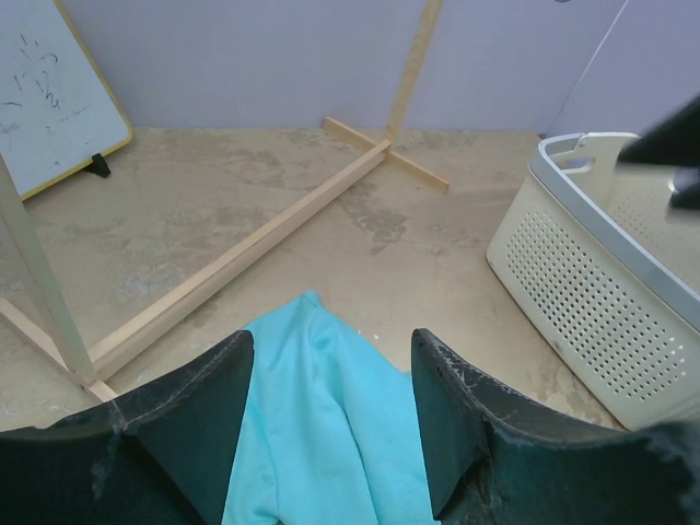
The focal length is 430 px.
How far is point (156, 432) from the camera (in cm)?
7.3
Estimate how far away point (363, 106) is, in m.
0.829
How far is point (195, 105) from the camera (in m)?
0.712
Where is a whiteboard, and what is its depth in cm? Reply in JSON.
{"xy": [61, 117], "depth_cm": 55.8}
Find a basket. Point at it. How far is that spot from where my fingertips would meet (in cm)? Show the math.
Where the fingertips would meet: at (331, 337), depth ≈ 14.8 cm
Basket: at (586, 252), depth ≈ 48.6 cm
Forward = object depth - fingertip depth = 48.6 - 14.8 = 33.8 cm
Right of the fingertips ≈ 27.4 cm
Down from the fingertips ≈ -4.1 cm
Total distance = sqrt(forward^2 + right^2 + down^2) = sqrt(33.8^2 + 27.4^2 + (-4.1)^2) = 43.7 cm
